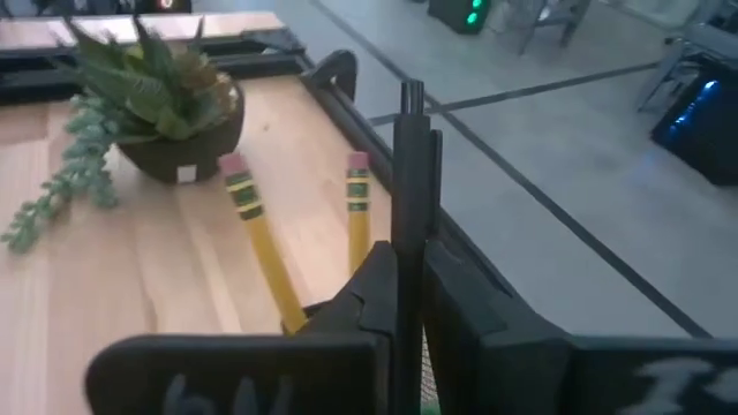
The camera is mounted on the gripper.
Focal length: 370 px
z offset the spot at (607, 51) from the spot at (201, 84): 287.6 centimeters
the spot at (32, 115) depth: 32.4 centimeters
the spot at (477, 153) camera range: 182.7 centimeters
the spot at (563, 146) depth beyond the spot at (66, 196): 172.5 centimeters
d(the spot at (563, 146), the spot at (607, 51)): 177.3 centimeters
depth to the spot at (121, 82): 21.6 centimeters
est. distance the spot at (201, 84) to the spot at (477, 153): 172.1 centimeters
